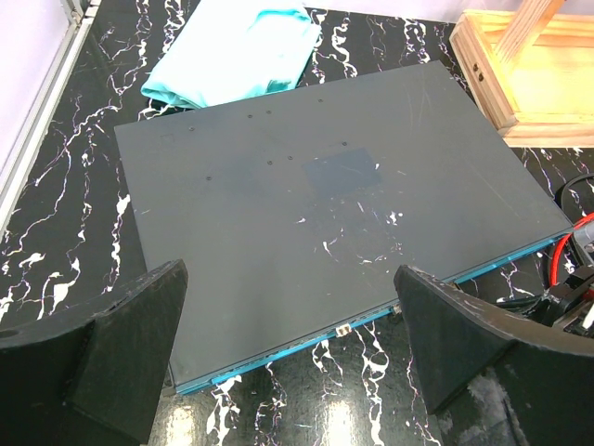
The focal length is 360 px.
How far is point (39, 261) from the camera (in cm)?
36.0
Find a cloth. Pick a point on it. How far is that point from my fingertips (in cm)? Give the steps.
Where the fingertips would meet: pixel (293, 273), depth ~ 14.9 cm
Cloth: pixel (238, 50), depth ~ 50.4 cm
Ahead = object depth - fingertip depth = 50.4 - 14.9 = 35.5 cm
Right of the fingertips ~ -8.3 cm
Down from the fingertips ~ -26.6 cm
Distance = sqrt(ahead**2 + right**2 + down**2) = sqrt(35.5**2 + (-8.3)**2 + (-26.6)**2) = 45.1 cm
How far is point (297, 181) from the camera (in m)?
0.386
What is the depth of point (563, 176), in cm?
49.1
